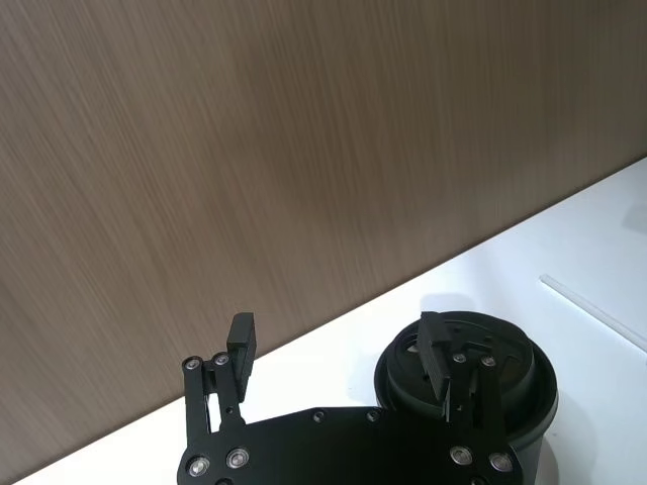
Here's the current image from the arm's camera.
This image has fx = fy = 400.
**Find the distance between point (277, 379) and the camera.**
About 38.3 centimeters.

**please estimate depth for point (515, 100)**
About 46.1 centimeters.

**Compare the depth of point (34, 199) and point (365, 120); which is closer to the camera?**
Point (34, 199).

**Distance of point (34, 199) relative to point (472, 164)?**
About 43.0 centimeters.

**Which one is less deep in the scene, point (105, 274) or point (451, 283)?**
Point (105, 274).

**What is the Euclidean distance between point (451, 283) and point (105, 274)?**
About 34.4 centimeters.

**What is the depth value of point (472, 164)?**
About 46.4 centimeters.

